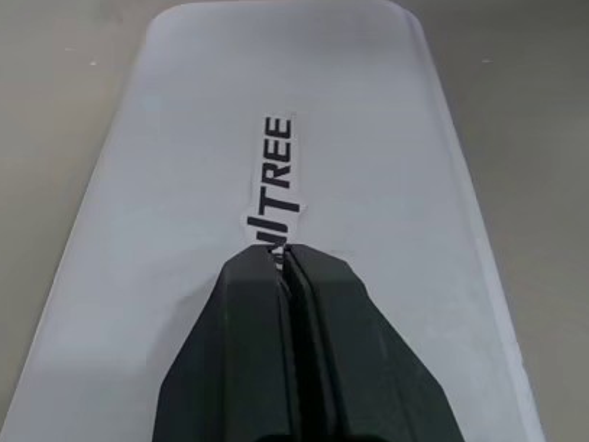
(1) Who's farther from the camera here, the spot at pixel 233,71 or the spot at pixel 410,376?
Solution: The spot at pixel 233,71.
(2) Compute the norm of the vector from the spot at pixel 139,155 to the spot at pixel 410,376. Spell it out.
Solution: Nine centimetres.
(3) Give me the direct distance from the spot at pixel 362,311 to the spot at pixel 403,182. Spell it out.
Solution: Five centimetres.
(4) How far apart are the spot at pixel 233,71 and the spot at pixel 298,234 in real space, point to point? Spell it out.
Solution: Six centimetres.
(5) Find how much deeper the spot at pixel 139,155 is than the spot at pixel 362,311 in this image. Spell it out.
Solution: Six centimetres.
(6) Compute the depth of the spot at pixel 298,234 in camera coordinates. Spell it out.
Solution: Eleven centimetres.
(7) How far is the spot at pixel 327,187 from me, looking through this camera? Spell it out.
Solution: Twelve centimetres.
